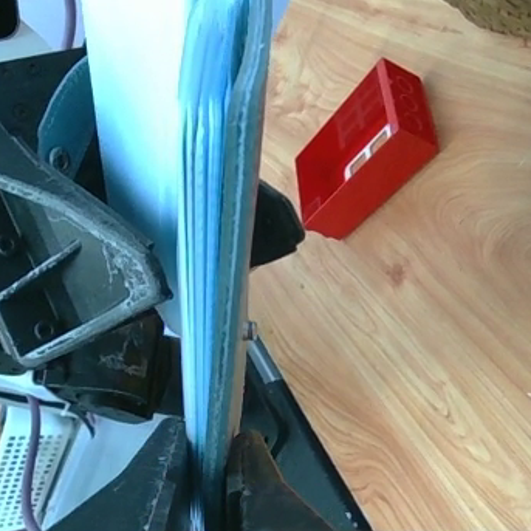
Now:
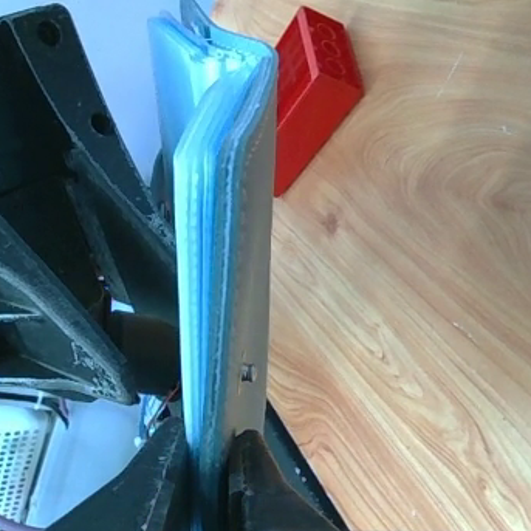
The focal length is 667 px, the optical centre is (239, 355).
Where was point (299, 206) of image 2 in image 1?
[362, 251]
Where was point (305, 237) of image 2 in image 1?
[368, 284]
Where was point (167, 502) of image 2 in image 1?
on the gripper
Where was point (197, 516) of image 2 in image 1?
moved
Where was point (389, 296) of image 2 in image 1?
[457, 356]
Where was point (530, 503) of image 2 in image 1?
out of view
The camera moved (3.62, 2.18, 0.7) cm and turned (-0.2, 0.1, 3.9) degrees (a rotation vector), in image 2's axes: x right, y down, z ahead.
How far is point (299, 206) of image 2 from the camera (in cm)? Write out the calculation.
In image 1: (362, 251)
Lens distortion: small
With the camera's turn undone = (362, 251) rotated by (0.2, -0.1, -3.9) degrees = (353, 241)
Shift in x = 353 - 299 = 54 px
Pixels from centre = 353 - 239 = 114 px
Depth = (focal length · move right - pixels from centre · move ahead) / shift = (667 · 3.62 - 114 · 0.7) / 54 = (2414.54 - 79.8) / 54 = 2334.74 / 54 = 43.2 cm
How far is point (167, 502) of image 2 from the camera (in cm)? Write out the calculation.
In image 1: it moves with the camera, so can't triangulate
Estimated depth ≈ 10.2 cm
